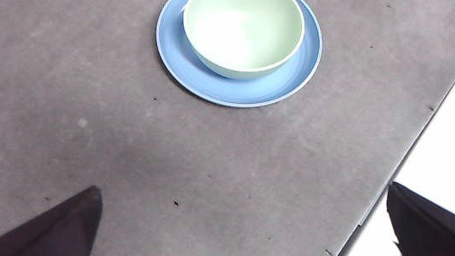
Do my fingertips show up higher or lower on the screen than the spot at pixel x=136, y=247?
higher
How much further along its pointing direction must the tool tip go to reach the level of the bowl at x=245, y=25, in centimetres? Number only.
39.3
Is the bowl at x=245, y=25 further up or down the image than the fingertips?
up
